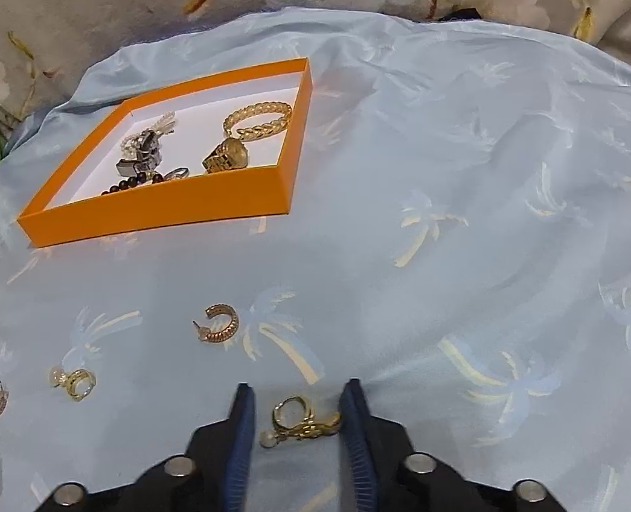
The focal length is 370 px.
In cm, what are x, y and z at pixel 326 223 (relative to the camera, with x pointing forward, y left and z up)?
(19.6, -0.6, 1.7)

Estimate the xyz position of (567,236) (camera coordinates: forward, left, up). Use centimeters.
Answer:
(16.6, -13.3, 1.5)

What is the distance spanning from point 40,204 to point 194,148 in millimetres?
136

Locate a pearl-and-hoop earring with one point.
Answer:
(75, 381)

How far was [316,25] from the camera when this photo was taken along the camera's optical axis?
0.368 metres

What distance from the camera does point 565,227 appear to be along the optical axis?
0.171 m

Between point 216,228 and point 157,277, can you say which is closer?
point 157,277

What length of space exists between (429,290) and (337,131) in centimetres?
15.4

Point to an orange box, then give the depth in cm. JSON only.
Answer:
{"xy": [158, 215], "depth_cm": 21.0}

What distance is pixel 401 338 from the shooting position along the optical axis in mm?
139

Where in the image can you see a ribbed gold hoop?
[221, 324]

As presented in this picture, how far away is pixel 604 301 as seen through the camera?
0.445ft

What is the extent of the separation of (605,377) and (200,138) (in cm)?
32.2

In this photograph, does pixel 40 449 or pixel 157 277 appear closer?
pixel 40 449

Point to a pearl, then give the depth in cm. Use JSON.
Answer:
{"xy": [297, 418], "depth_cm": 12.1}

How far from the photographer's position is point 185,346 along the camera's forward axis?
5.93 inches

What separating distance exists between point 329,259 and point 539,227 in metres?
0.113

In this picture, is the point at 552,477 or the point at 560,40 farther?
the point at 560,40

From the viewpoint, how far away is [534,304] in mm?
141

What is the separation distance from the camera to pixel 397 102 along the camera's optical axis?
0.920 feet

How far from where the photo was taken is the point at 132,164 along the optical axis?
0.271 m
